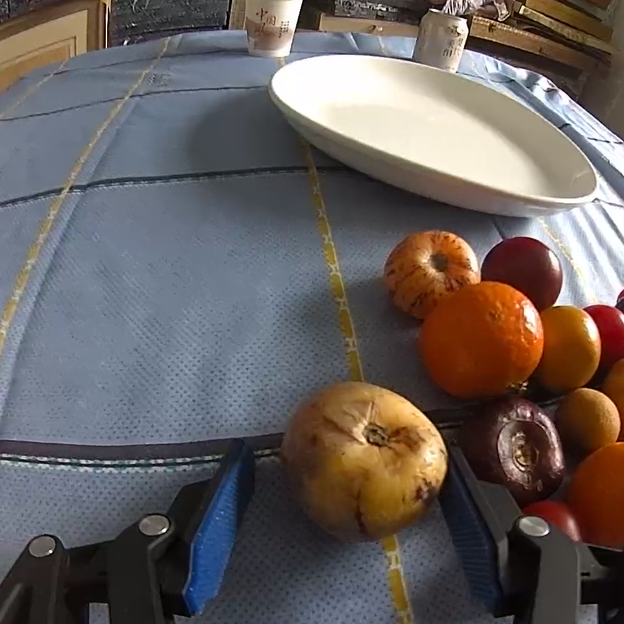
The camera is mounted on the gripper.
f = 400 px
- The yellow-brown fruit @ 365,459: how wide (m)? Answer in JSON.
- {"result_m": 0.042}
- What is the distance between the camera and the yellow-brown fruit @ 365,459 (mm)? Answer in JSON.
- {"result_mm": 96}
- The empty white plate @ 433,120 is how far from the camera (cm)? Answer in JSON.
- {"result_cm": 29.9}
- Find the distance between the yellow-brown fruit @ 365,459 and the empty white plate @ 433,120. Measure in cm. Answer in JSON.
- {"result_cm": 31.5}
